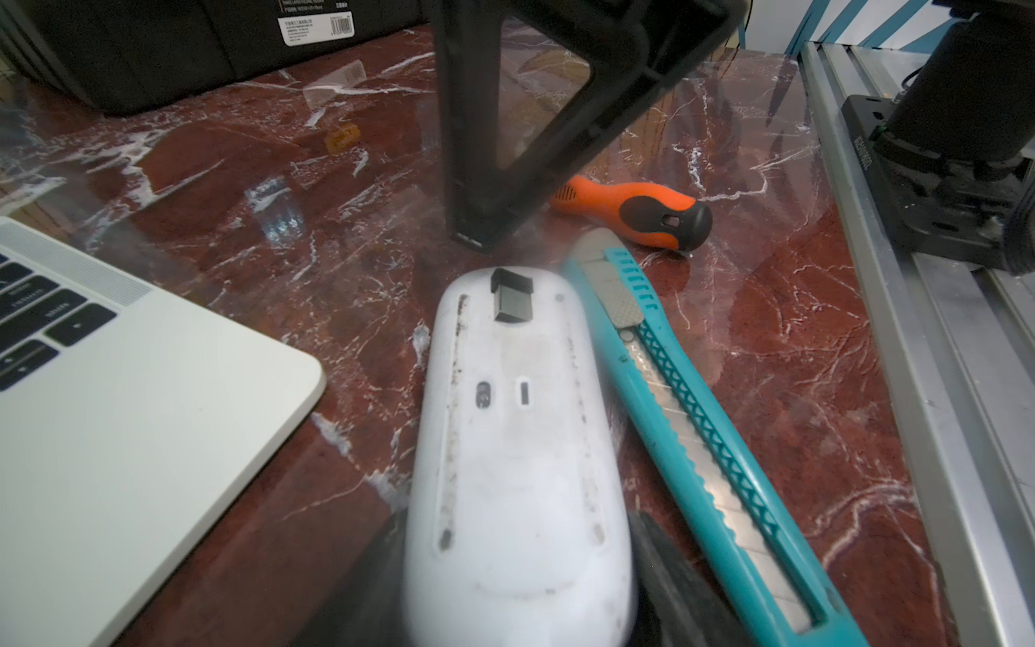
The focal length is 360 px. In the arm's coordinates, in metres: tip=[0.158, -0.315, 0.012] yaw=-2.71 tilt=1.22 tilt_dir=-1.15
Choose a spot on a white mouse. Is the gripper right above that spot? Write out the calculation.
White mouse: at (516, 477)
Spot straight below the gripper: (518, 525)
Error right in the image ≈ -0.001 m
Error up in the image ≈ 0.005 m
Image right, in the arm's axes = (cos(yaw), sin(yaw)) = (cos(-2.71), sin(-2.71)) = (-0.908, -0.418)
Image up, in the arm's axes = (-sin(yaw), cos(yaw)) = (0.418, -0.908)
Move = error right × image right + error up × image up = -0.001 × (-0.908, -0.418) + 0.005 × (0.418, -0.908) = (0.003, -0.004) m
Goal = tip + move = (0.158, -0.315) + (0.003, -0.004) = (0.161, -0.319) m
Length of the move = √(0.003² + (-0.004)²) = 0.005 m
Lined up (within 0.02 m)? 0.005 < 0.02, so yes
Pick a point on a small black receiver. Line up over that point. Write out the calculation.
Small black receiver: at (513, 296)
Spot straight below the gripper: (518, 525)
Error right in the image ≈ -0.002 m
Error up in the image ≈ 0.060 m
Image right, in the arm's axes = (cos(yaw), sin(yaw)) = (cos(-2.71), sin(-2.71)) = (-0.908, -0.418)
Image up, in the arm's axes = (-sin(yaw), cos(yaw)) = (0.418, -0.908)
Move = error right × image right + error up × image up = -0.002 × (-0.908, -0.418) + 0.060 × (0.418, -0.908) = (0.027, -0.054) m
Goal = tip + move = (0.158, -0.315) + (0.027, -0.054) = (0.185, -0.369) m
Length of the move = √(0.027² + (-0.054)²) = 0.060 m
Already lined up (within 0.02 m)? 0.060 ≥ 0.02, so no
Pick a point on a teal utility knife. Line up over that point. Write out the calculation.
Teal utility knife: at (699, 447)
Spot straight below the gripper: (518, 525)
Error right in the image ≈ 0.056 m
Error up in the image ≈ 0.021 m
Image right, in the arm's axes = (cos(yaw), sin(yaw)) = (cos(-2.71), sin(-2.71)) = (-0.908, -0.418)
Image up, in the arm's axes = (-sin(yaw), cos(yaw)) = (0.418, -0.908)
Move = error right × image right + error up × image up = 0.056 × (-0.908, -0.418) + 0.021 × (0.418, -0.908) = (-0.042, -0.042) m
Goal = tip + move = (0.158, -0.315) + (-0.042, -0.042) = (0.116, -0.357) m
Length of the move = √((-0.042)² + (-0.042)²) = 0.059 m
Already lined up (within 0.02 m)? 0.059 ≥ 0.02, so no
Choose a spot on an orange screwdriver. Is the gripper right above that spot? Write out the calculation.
Orange screwdriver: at (643, 211)
Spot straight below the gripper: (518, 525)
Error right in the image ≈ 0.060 m
Error up in the image ≈ 0.125 m
Image right, in the arm's axes = (cos(yaw), sin(yaw)) = (cos(-2.71), sin(-2.71)) = (-0.908, -0.418)
Image up, in the arm's axes = (-sin(yaw), cos(yaw)) = (0.418, -0.908)
Move = error right × image right + error up × image up = 0.060 × (-0.908, -0.418) + 0.125 × (0.418, -0.908) = (-0.002, -0.139) m
Goal = tip + move = (0.158, -0.315) + (-0.002, -0.139) = (0.156, -0.454) m
Length of the move = √((-0.002)² + (-0.139)²) = 0.139 m
Lined up (within 0.02 m)? 0.139 ≥ 0.02, so no
